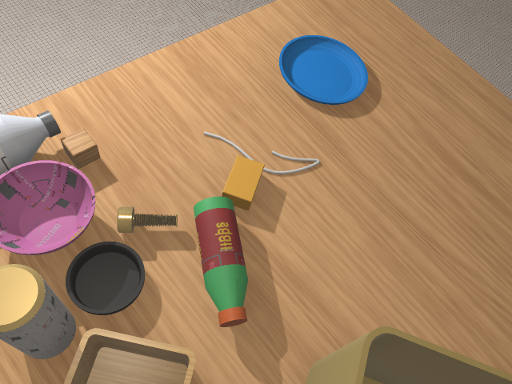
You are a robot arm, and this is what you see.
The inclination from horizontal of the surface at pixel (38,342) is 90°.
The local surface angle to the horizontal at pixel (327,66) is 0°.
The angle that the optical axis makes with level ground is 59°.
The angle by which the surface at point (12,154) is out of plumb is 24°.
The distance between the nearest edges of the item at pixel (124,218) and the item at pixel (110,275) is 1.4 cm.
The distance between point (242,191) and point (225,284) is 12.8 cm.
